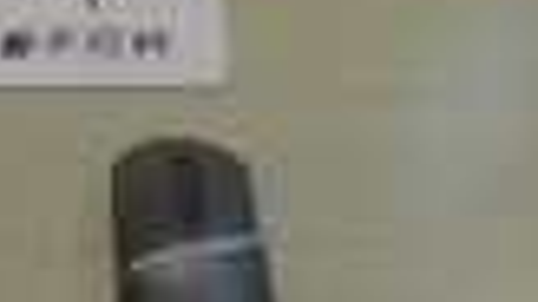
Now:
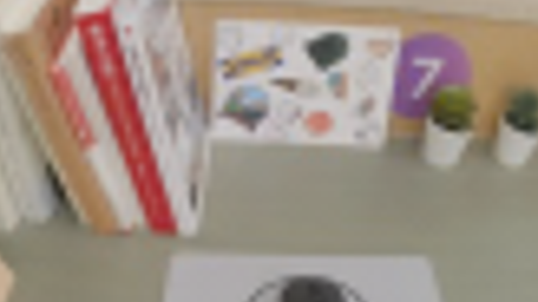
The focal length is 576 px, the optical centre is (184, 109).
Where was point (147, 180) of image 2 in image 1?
out of view
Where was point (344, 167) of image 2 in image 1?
out of view
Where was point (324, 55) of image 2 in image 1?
out of view
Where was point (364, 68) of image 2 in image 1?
out of view
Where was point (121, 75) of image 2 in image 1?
out of view
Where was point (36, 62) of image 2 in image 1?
out of view
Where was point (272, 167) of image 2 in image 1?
out of view
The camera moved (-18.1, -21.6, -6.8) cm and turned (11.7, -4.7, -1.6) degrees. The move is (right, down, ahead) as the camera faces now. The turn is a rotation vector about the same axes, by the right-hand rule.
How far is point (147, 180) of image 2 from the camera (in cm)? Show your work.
Same point in image 1: out of view, so can't triangulate
Depth: about 52.0 cm
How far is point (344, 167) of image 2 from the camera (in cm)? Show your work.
Same point in image 1: out of view, so can't triangulate
Depth: about 63.4 cm
